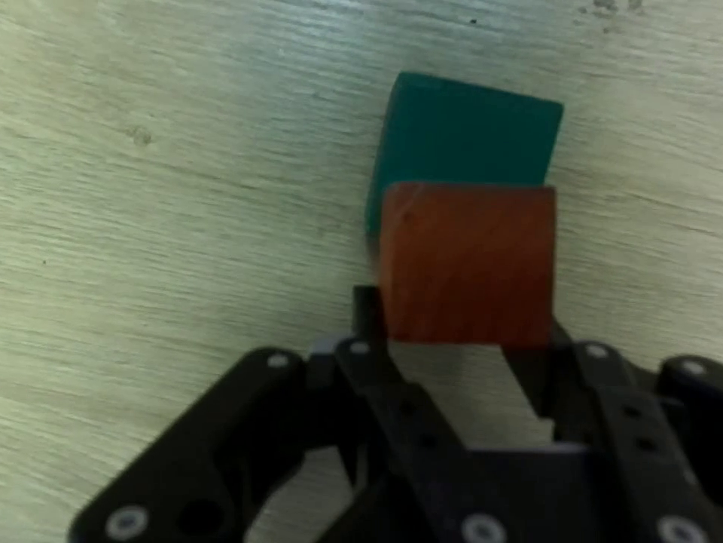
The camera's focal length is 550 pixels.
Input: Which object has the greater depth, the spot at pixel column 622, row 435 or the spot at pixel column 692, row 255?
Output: spot at pixel column 692, row 255
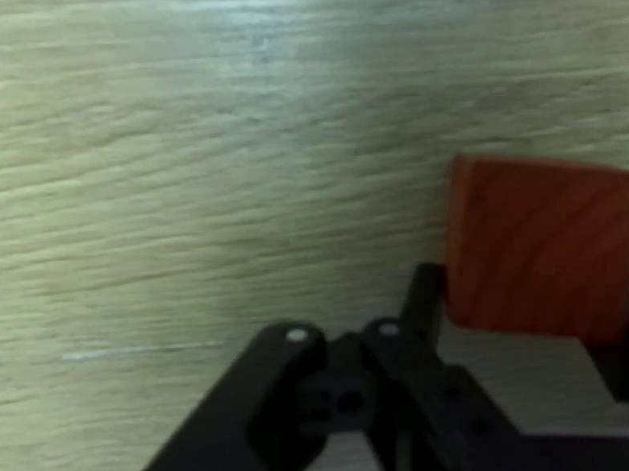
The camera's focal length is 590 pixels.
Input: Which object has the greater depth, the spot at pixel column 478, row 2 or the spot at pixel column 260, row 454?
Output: spot at pixel column 478, row 2
